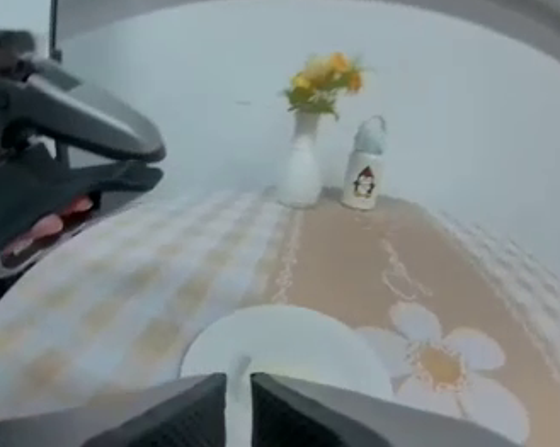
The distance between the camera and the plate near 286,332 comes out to 21 cm.
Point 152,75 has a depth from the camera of 80 cm.
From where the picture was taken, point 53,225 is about 11 cm away.
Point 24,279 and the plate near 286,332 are 33 cm apart.
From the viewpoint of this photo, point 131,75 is 81 cm away.
